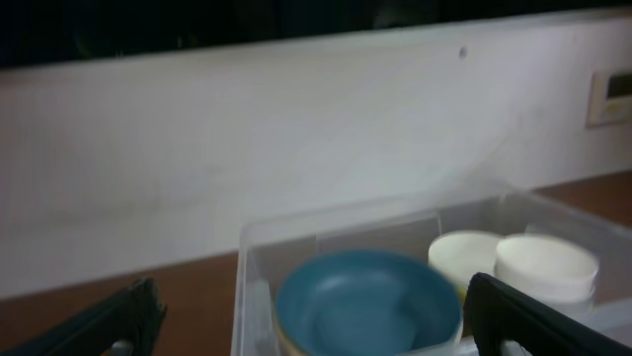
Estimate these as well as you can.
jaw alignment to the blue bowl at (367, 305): 6.5 cm to the right; 25.5 cm down.
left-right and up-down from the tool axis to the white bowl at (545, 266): 20.8 cm to the right; 12.6 cm down.
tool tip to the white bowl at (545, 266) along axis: 15.4 cm.
